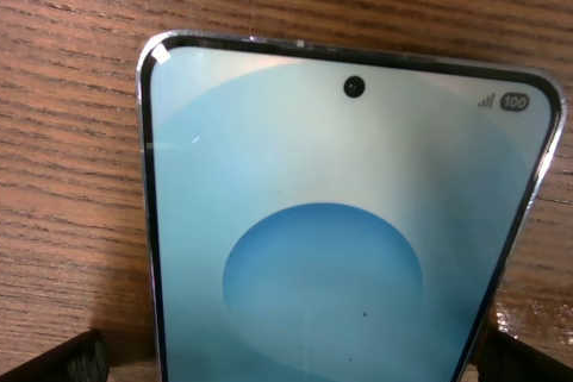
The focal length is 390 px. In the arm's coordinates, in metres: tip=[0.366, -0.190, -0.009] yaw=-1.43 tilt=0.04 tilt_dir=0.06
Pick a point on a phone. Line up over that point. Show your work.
Phone: at (346, 162)
Spot straight below the gripper: (293, 351)
Gap right in the image ~ 0.009 m
Gap up in the image ~ 0.050 m
Image right, in the arm's axes = (cos(yaw), sin(yaw)) = (cos(-1.43), sin(-1.43)) = (0.140, -0.990)
Image up, in the arm's axes = (-sin(yaw), cos(yaw)) = (0.990, 0.140)
Move = gap right * image right + gap up * image up = 0.009 * (0.140, -0.990) + 0.050 * (0.990, 0.140) = (0.051, -0.002) m
New position = tip + move = (0.366, -0.190) + (0.051, -0.002) = (0.417, -0.192) m
Distance to move = sqrt(0.051**2 + (-0.002)**2) = 0.051 m
Lined up already (within 0.02 m)? 0.051 >= 0.02, so no
